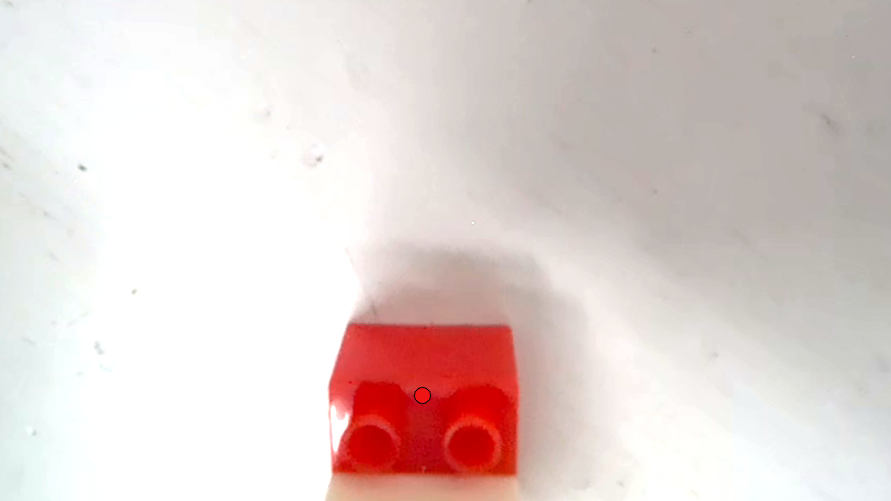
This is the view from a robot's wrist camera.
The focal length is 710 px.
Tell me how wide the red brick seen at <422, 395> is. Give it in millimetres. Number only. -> 31
